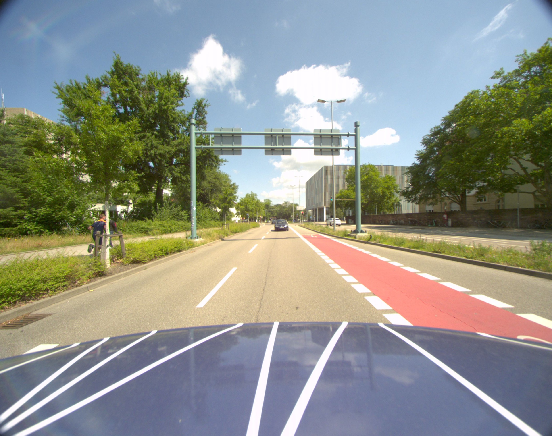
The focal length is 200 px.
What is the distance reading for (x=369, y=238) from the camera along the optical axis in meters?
11.6

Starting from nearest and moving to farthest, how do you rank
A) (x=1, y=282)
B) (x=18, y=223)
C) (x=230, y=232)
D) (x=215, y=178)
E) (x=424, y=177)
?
1. (x=1, y=282)
2. (x=18, y=223)
3. (x=230, y=232)
4. (x=424, y=177)
5. (x=215, y=178)

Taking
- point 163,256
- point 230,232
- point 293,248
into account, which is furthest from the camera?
point 230,232

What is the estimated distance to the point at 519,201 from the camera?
28.3 meters

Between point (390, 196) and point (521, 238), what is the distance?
1416 inches

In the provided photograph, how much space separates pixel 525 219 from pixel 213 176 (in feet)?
135

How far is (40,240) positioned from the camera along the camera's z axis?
1088 cm

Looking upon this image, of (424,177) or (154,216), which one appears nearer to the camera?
(154,216)

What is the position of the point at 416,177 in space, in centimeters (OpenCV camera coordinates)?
(2035, -588, 2949)

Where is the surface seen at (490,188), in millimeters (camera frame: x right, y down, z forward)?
(25731, -3476, 24394)

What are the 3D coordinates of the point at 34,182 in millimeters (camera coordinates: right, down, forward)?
(-15501, -2246, 13103)

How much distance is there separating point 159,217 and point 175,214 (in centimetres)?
273

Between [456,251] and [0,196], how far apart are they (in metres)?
22.5

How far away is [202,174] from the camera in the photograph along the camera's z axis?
27.9m

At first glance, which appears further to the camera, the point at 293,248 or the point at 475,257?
the point at 293,248

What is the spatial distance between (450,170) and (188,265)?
28075 millimetres

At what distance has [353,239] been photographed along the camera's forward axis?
1250 centimetres

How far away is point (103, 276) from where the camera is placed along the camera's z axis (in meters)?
5.48

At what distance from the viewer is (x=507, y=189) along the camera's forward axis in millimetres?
23402

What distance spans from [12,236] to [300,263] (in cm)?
1684

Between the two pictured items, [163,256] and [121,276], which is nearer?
[121,276]

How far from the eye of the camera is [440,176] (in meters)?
26.2

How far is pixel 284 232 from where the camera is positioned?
2305 centimetres
